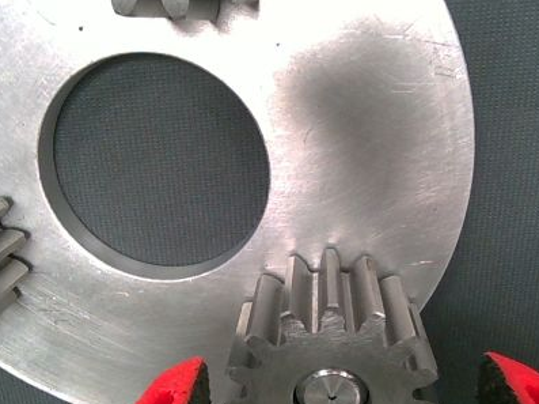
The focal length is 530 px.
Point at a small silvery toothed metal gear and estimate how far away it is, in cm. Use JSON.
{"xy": [333, 367], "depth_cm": 9.7}
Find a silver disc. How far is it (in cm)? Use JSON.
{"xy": [345, 67], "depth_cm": 10.4}
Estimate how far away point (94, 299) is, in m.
0.126
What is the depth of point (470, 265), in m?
0.128
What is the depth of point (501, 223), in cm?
12.3
